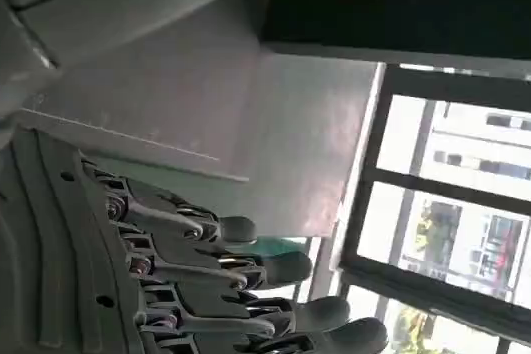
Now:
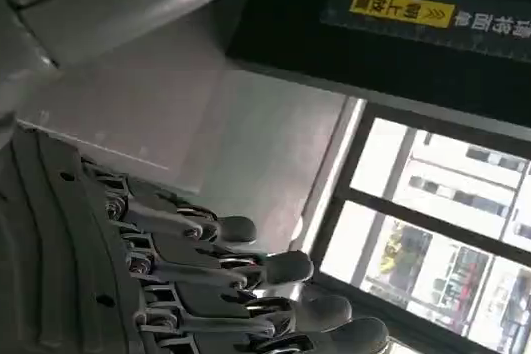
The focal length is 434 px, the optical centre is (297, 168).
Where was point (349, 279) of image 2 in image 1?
[386, 259]
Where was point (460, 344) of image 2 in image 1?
[506, 310]
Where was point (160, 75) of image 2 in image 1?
[200, 65]
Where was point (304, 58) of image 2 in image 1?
[339, 30]
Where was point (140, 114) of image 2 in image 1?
[186, 106]
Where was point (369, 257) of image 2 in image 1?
[403, 236]
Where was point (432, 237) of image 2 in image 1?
[462, 210]
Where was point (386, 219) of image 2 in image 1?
[415, 197]
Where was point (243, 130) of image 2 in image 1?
[280, 114]
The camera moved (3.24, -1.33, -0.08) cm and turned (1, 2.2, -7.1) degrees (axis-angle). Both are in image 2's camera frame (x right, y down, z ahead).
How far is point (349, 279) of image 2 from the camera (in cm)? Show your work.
Same point in image 1: (386, 259)
Lens distortion: small
Corrected for the turn = (386, 259) rotated by (-1, -2.2, 7.1) degrees = (357, 276)
Parallax in x = 357 - 349 = 8 px, too small to triangulate
Estimated depth: about 248.4 cm
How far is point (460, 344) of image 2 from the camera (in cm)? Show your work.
Same point in image 1: (506, 310)
Lens distortion: small
Corrected for the turn = (506, 310) rotated by (-1, -2.2, 7.1) degrees = (468, 339)
Parallax in x = 468 - 460 = 8 px, too small to triangulate
Estimated depth: about 216.9 cm
